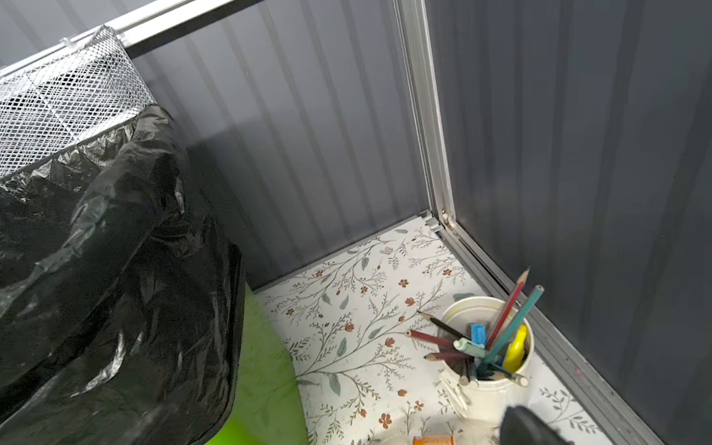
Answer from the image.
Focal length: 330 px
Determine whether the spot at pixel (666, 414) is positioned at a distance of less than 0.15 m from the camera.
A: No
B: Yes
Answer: A
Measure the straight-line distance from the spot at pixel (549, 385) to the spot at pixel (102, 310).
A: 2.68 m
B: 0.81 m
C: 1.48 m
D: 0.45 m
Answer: D
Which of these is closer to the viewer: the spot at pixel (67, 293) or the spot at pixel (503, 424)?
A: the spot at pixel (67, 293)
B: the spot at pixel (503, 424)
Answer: B
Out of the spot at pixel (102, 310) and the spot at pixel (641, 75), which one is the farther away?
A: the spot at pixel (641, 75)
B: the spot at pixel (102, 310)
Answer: A
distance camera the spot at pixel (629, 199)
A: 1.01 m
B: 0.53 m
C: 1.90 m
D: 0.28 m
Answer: D
